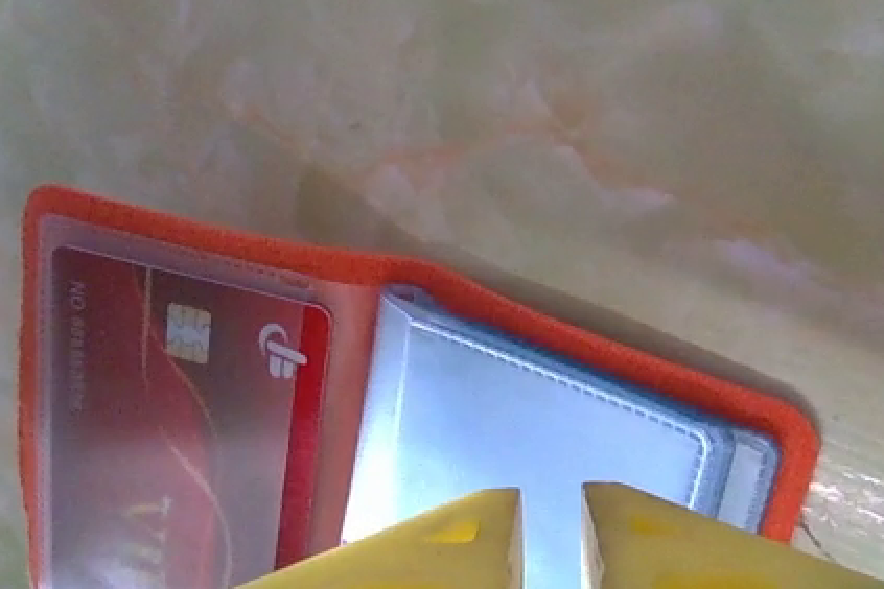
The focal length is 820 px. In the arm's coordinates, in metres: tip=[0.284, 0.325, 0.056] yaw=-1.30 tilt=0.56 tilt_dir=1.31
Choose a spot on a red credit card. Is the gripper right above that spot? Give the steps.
Red credit card: at (184, 383)
Where the gripper would land: (660, 412)
Gap right in the image ≈ -0.087 m
Gap up in the image ≈ -0.004 m
Image right, in the arm's axes = (cos(yaw), sin(yaw)) = (cos(-1.30), sin(-1.30)) = (0.267, -0.964)
Image up, in the arm's axes = (-sin(yaw), cos(yaw)) = (0.964, 0.267)
Move = gap right × image right + gap up × image up = -0.087 × (0.267, -0.964) + (-0.004) × (0.964, 0.267) = (-0.027, 0.083) m
Target = tip + move = (0.284, 0.325) + (-0.027, 0.083) = (0.257, 0.408) m
Length of the move = √((-0.027)² + 0.083²) = 0.087 m
Lined up (within 0.02 m)? 0.087 ≥ 0.02, so no
